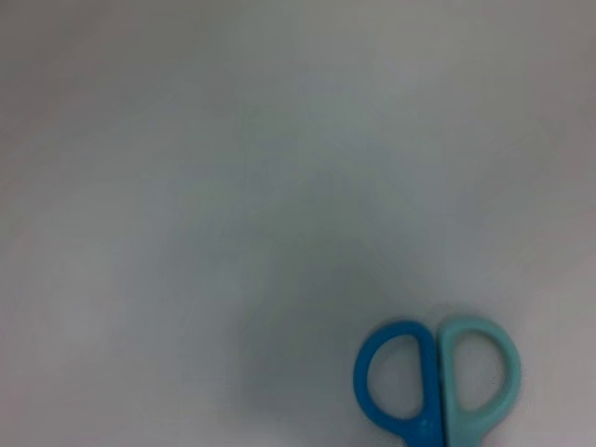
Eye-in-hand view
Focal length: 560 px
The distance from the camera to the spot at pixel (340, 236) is 0.184 m.
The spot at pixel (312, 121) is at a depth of 0.184 m.
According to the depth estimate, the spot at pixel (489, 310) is 0.184 m from the camera.
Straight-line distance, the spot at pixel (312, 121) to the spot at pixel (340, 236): 0.039 m.
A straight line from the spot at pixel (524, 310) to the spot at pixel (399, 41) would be 0.097 m long.
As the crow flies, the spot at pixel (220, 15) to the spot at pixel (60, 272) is 0.097 m.
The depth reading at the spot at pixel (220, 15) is 0.185 m.
